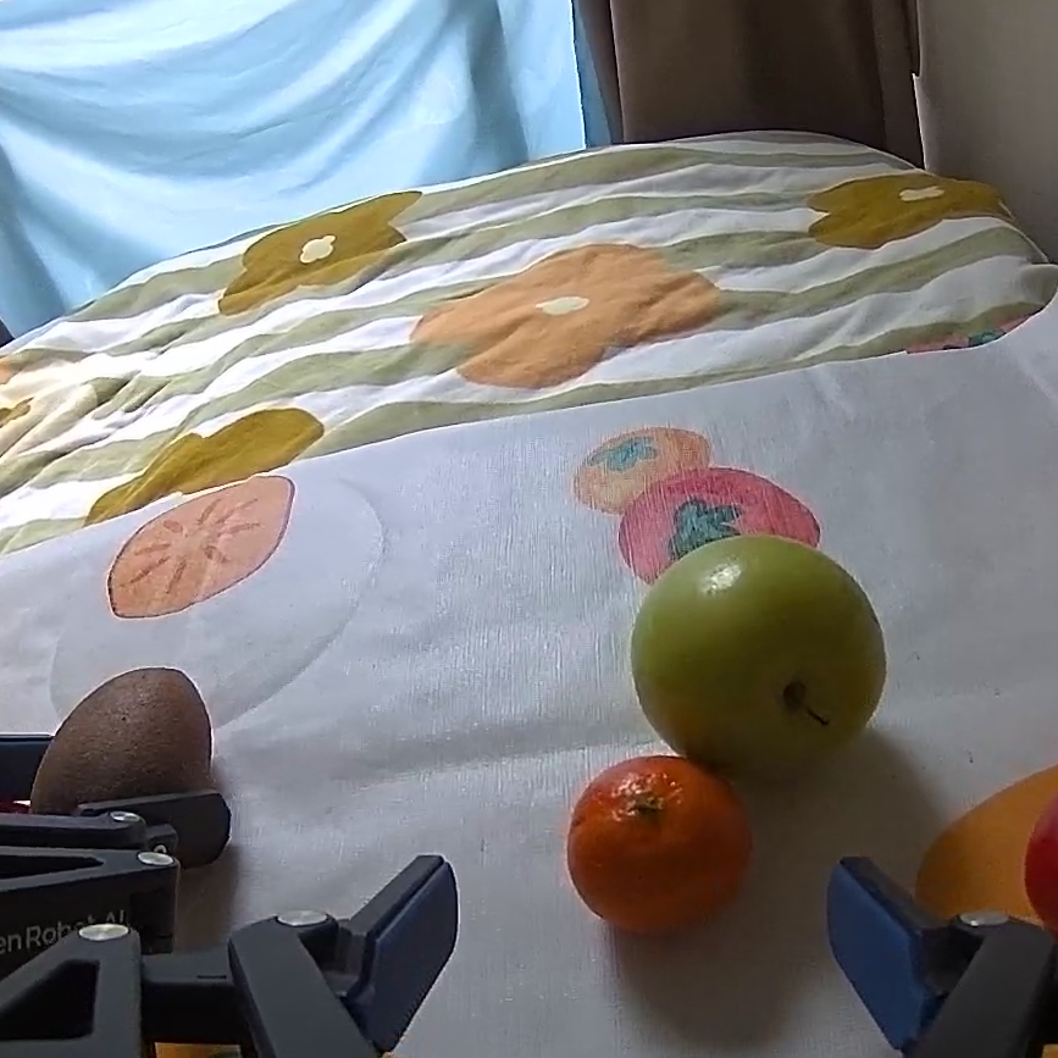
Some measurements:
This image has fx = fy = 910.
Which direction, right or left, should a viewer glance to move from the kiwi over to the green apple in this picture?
right
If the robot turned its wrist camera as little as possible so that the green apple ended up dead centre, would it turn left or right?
right
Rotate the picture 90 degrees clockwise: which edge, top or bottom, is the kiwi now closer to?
top
